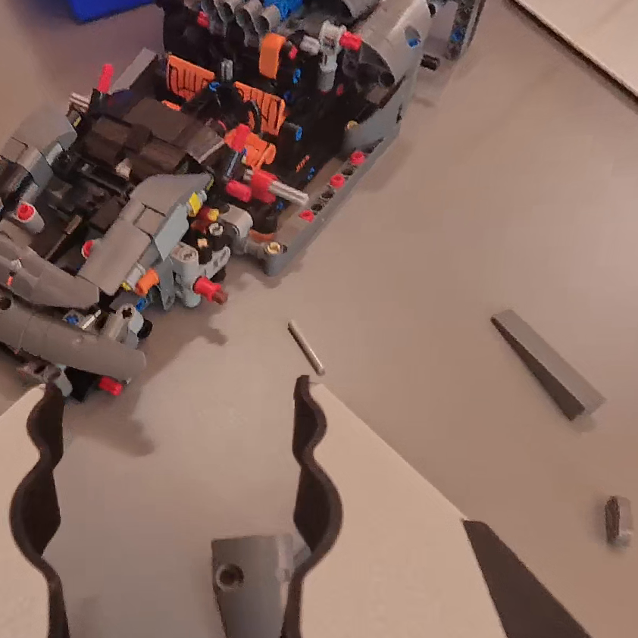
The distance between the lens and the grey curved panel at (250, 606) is 17 centimetres.
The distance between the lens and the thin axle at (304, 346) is 24 centimetres.
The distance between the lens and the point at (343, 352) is 24 centimetres.
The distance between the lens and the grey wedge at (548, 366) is 24 centimetres.
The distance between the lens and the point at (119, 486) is 19 centimetres.
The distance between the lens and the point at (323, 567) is 8 centimetres.
